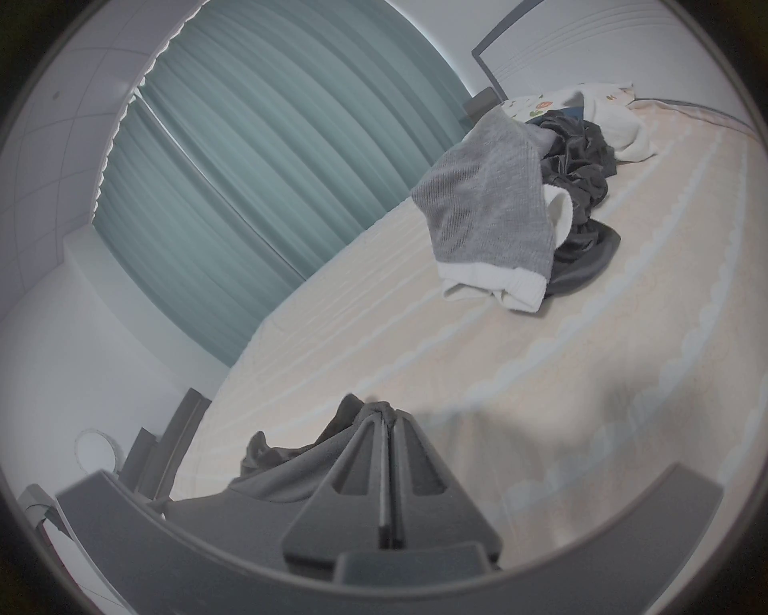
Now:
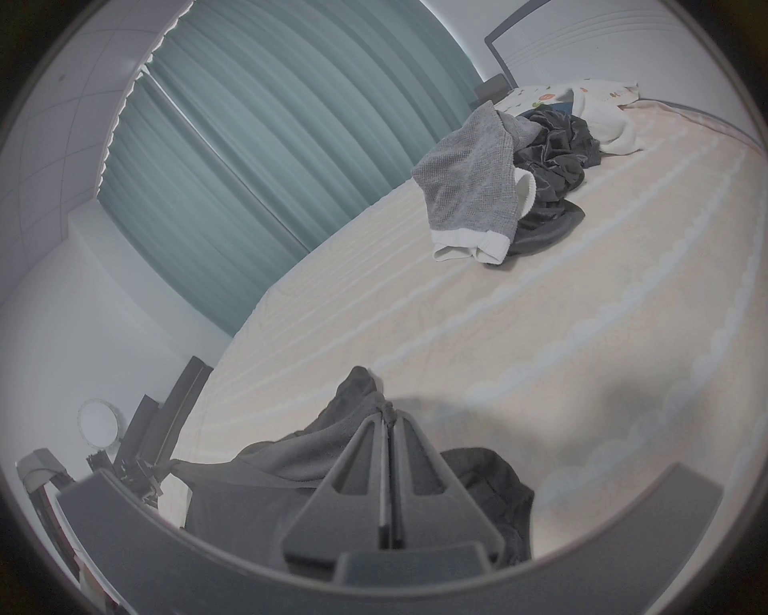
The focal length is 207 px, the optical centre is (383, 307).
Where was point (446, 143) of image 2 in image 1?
[450, 157]
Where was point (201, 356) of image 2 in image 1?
[199, 388]
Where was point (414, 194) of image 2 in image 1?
[411, 217]
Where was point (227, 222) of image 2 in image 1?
[222, 251]
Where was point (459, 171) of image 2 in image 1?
[468, 191]
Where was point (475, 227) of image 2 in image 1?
[498, 261]
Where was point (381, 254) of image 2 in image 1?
[379, 289]
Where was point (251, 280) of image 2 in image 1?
[247, 310]
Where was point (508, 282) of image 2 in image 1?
[545, 334]
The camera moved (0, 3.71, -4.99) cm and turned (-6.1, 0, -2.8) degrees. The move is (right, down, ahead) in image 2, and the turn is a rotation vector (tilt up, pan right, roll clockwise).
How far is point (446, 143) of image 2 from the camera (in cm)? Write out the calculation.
Same point in image 1: (450, 157)
Lens distortion: too large to triangulate
Depth ~ 25.1 cm
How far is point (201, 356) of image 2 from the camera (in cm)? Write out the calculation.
Same point in image 1: (199, 388)
Lens distortion: too large to triangulate
Depth ~ 179.5 cm
